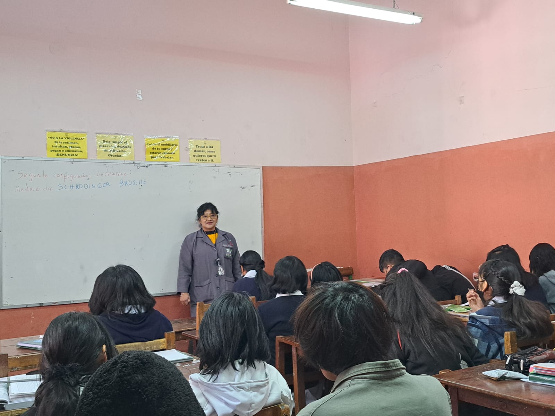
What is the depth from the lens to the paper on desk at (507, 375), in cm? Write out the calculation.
Edge pixels: (483, 375), (526, 375)
Physical size parallel to the image plane ≈ 17.1 cm
Apparent size = 526 - 483 = 43 px
Focal length ≈ 510 px
Depth = focal length * physical size / apparent size = 510 * 17.1 / 43 = 202.8 cm
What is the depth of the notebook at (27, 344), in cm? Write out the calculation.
Edge pixels: (17, 343), (41, 347)
Physical size parallel to the image plane ≈ 14.2 cm
Apparent size = sqrt((41 - 17)^2 + (347 - 343)^2) = 24 px
Depth = focal length * physical size / apparent size = 510 * 14.2 / 24 = 301.8 cm
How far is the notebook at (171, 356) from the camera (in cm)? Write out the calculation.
Edge pixels: (154, 353), (193, 358)
Physical size parallel to the image plane ≈ 19.1 cm
Apparent size = sqrt((193 - 154)^2 + (358 - 353)^2) = 39 px
Depth = focal length * physical size / apparent size = 510 * 19.1 / 39 = 249.8 cm
